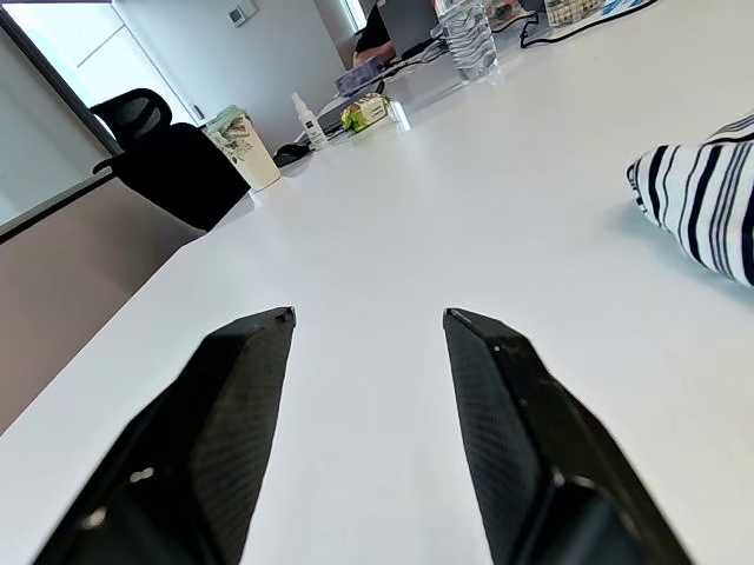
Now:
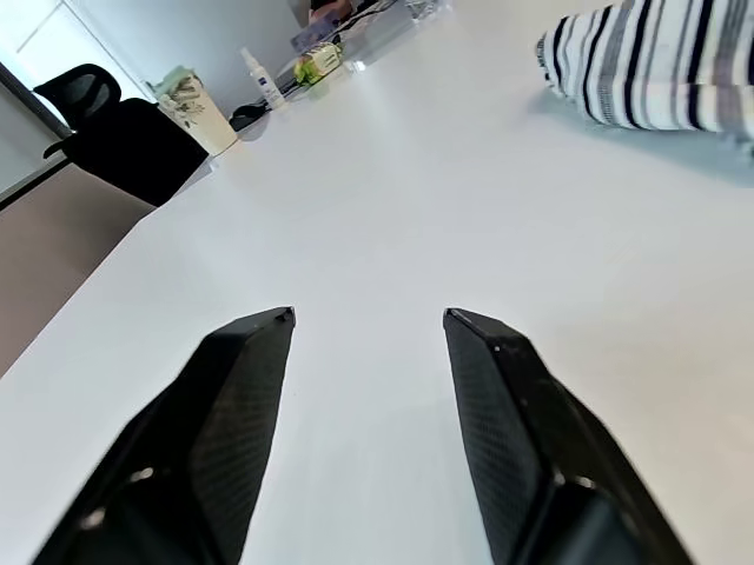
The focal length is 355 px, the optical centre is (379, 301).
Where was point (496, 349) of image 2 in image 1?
on the gripper
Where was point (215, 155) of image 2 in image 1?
[257, 190]
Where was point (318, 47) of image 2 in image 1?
[366, 98]
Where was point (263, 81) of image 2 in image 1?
[310, 125]
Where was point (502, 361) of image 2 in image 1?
on the gripper
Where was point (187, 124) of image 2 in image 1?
[235, 159]
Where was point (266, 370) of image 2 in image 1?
on the gripper
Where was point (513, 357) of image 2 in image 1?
on the gripper
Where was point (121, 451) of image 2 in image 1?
on the gripper
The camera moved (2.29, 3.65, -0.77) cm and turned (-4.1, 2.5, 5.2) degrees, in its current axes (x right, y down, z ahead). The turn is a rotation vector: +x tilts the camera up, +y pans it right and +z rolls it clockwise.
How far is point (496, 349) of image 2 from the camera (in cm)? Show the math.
Match in image 1: it moves with the camera, so can't triangulate
Depth by eye ≈ 6.7 cm
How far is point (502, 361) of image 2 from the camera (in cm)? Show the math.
Match in image 1: it moves with the camera, so can't triangulate
Depth by eye ≈ 6.5 cm
